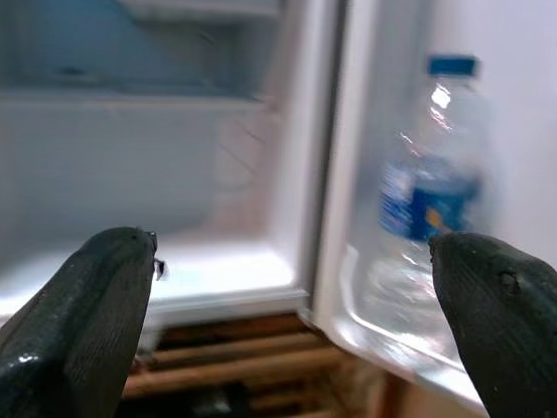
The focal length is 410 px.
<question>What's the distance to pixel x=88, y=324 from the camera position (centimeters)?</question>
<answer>Approximately 6.1 cm.</answer>
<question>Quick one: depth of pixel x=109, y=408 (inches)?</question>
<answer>I'd say 2.9 in.</answer>
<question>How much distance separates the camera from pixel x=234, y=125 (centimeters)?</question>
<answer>The camera is 54.9 cm from pixel x=234, y=125.</answer>
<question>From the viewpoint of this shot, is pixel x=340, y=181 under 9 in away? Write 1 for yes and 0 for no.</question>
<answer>0</answer>
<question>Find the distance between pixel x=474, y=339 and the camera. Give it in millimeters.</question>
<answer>Roughly 83 mm.</answer>
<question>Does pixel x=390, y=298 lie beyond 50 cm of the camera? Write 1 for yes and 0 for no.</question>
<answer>0</answer>
